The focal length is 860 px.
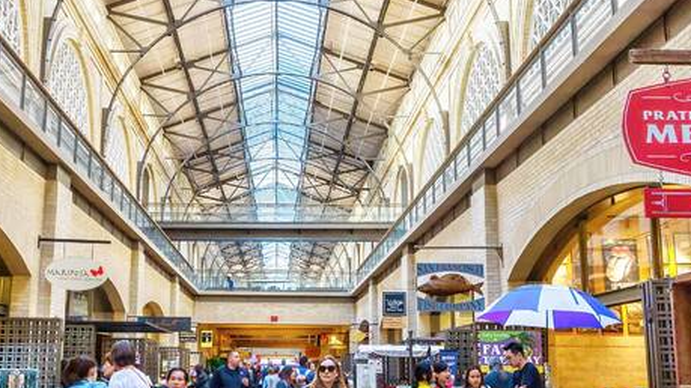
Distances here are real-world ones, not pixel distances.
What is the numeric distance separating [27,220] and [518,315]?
9.08 metres

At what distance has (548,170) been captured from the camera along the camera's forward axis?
13.7 metres

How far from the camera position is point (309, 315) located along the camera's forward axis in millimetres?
41219

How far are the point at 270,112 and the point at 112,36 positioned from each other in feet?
45.5

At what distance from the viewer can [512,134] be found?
14.6 m

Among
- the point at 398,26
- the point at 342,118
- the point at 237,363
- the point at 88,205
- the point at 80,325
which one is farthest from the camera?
the point at 342,118

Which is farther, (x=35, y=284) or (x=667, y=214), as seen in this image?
(x=35, y=284)

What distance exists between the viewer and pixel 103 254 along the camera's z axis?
20.5 meters

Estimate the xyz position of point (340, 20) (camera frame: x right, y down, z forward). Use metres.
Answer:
(-0.15, -5.22, 25.73)

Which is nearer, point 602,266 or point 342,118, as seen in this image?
point 602,266

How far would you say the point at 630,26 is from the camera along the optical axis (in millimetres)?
10213

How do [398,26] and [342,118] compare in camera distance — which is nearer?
[398,26]

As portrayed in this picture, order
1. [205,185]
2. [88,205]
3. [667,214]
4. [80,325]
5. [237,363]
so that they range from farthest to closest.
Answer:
[205,185]
[88,205]
[80,325]
[237,363]
[667,214]

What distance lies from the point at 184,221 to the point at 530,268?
759 inches

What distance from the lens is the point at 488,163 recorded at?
653 inches

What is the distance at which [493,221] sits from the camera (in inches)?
663

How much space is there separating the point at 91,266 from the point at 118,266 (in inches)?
312

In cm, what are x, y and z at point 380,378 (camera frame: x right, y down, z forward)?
(89, 484, 2264)

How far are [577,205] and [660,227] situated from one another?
1.45m

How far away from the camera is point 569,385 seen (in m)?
15.5

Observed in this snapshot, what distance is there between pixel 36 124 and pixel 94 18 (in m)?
7.10

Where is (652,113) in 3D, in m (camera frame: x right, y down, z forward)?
(2.14, -0.56, 6.18)

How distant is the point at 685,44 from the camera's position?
932cm
